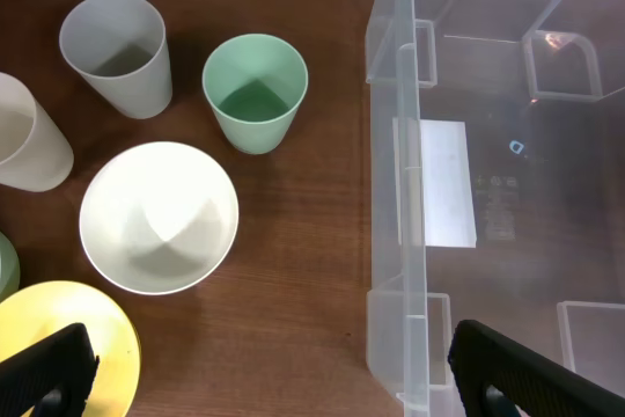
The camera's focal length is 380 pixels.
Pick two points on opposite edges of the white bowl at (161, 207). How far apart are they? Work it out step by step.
Actual size ≈ 12.0 cm
Opposite edges: (80, 218), (237, 218)
Size in the image = 237 - 80 = 157 px
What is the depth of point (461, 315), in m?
0.326
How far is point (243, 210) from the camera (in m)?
0.340
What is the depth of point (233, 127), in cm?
28.7
